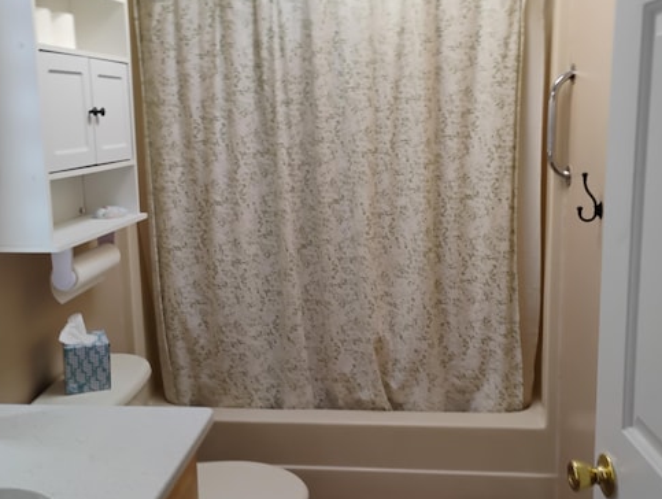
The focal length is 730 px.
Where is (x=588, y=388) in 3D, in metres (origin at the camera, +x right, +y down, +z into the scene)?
(0.75, 0.40, 2.12)

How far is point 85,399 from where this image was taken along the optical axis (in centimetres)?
195

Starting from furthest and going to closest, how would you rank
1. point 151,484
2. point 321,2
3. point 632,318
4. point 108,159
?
point 321,2 > point 108,159 > point 151,484 > point 632,318

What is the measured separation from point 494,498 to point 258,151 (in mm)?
1466

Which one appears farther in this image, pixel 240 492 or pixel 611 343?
pixel 240 492

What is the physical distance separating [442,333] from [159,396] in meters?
1.11

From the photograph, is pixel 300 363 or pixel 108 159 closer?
pixel 108 159

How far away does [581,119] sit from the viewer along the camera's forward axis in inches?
83.4

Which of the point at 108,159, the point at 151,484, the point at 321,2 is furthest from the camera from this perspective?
the point at 321,2

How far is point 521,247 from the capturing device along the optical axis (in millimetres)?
2553

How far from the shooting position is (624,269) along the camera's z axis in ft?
3.35

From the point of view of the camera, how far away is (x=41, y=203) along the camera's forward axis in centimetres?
168

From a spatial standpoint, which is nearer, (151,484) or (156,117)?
(151,484)

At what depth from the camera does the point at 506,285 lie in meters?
2.54

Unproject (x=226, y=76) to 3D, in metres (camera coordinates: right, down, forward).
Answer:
(-0.36, -0.60, 2.51)

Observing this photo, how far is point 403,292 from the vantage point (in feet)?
8.53

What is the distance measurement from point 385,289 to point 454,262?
263mm

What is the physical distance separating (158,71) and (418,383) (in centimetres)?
144

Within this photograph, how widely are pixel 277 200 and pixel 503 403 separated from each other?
109cm

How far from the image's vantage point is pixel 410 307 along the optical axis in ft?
8.55

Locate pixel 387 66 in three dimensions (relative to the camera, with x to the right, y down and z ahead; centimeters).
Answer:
(19, -62, 247)

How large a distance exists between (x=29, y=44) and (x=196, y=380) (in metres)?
1.48

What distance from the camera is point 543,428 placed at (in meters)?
2.53
